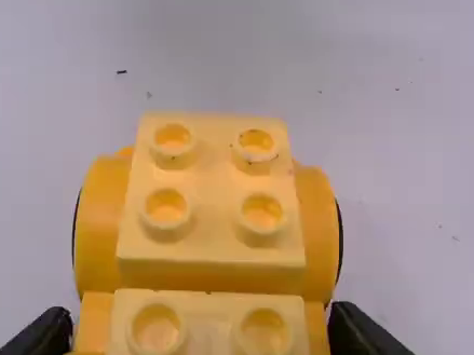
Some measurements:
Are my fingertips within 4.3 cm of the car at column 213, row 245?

Yep

